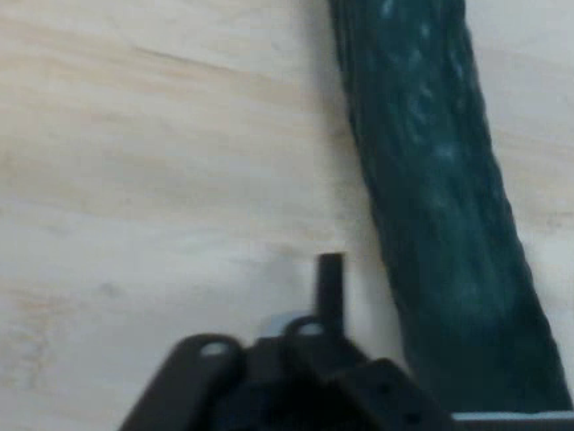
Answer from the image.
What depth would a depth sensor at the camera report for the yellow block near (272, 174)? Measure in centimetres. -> Can't see any yellow block
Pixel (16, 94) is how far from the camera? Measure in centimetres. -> 22.5
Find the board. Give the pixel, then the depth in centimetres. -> (111, 119), 22.4 centimeters
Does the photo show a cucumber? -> Yes
